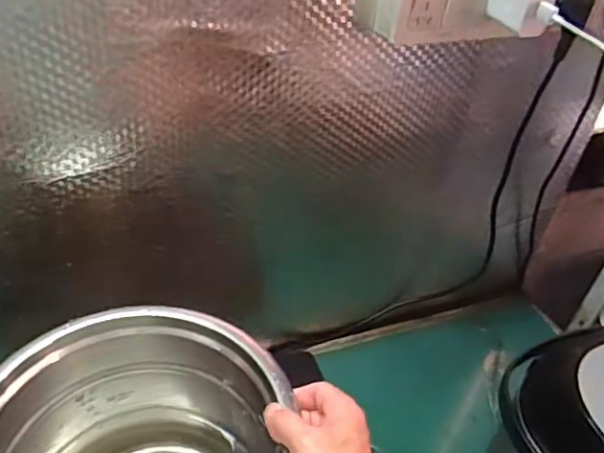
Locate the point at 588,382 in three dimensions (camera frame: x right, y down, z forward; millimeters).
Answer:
(277, 151, 570)

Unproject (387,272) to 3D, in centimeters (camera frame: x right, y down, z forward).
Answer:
(13.3, 7.2, 90.9)

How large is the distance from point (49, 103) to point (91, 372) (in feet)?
0.836

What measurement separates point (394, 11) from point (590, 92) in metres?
0.343

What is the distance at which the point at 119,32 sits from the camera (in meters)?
0.511

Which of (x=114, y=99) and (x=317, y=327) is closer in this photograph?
(x=114, y=99)

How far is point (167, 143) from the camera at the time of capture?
60.3 cm

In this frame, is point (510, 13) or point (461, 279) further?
point (461, 279)

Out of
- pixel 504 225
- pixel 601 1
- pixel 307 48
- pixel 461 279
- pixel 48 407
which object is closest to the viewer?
pixel 48 407

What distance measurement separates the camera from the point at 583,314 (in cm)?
106.7

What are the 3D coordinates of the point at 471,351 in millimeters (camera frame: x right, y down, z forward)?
(288, 211, 993)

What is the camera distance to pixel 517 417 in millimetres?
627

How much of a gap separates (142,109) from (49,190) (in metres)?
0.129

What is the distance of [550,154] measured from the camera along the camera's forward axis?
0.881 m

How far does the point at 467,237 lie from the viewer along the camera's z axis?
85.5cm

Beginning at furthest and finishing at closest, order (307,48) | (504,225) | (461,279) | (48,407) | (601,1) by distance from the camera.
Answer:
(504,225) → (461,279) → (601,1) → (307,48) → (48,407)

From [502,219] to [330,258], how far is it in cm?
31.6

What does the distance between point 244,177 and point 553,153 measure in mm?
491

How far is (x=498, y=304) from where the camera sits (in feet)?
3.515

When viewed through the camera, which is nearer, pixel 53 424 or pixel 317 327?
pixel 53 424

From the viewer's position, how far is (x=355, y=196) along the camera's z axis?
836 mm

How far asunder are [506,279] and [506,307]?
0.054m

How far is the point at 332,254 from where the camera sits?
89.3cm
